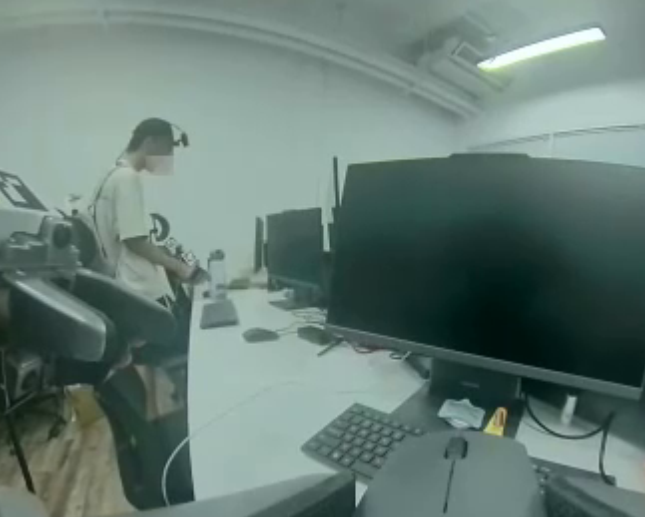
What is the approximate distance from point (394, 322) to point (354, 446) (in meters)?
0.205

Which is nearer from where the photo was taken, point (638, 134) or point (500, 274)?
point (500, 274)

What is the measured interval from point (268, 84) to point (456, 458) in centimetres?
350.1

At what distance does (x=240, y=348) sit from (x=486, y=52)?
3.565 meters

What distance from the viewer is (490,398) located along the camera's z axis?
43.4 cm

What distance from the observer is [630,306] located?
0.794 feet

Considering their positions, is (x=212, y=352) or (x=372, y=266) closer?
(x=372, y=266)

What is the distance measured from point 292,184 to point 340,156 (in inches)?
23.33

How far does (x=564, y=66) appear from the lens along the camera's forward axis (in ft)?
7.781

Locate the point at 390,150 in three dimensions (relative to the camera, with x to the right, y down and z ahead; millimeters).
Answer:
(705, -1249, 3457)

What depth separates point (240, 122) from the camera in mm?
2976

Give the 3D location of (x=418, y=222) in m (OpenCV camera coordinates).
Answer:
(0.148, -0.062, 0.477)

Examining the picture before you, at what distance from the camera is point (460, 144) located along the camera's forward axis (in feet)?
12.334

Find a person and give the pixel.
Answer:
(134, 226)

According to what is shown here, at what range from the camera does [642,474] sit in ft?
0.592

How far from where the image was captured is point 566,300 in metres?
0.303

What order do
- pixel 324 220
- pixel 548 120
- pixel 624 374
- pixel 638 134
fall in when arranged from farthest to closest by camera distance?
pixel 548 120, pixel 638 134, pixel 324 220, pixel 624 374

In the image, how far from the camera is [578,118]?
2.230 meters
